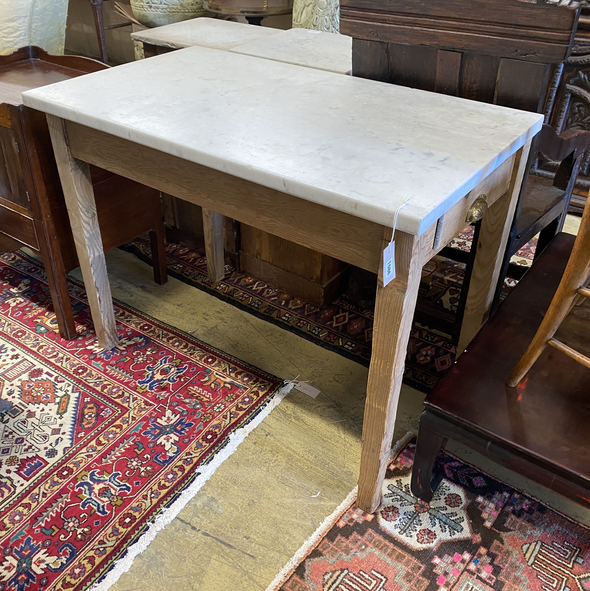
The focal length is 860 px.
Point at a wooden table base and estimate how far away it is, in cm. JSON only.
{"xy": [302, 231], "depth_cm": 189.5}
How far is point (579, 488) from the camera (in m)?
1.822
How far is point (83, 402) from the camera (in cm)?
244.3
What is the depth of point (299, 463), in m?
2.261
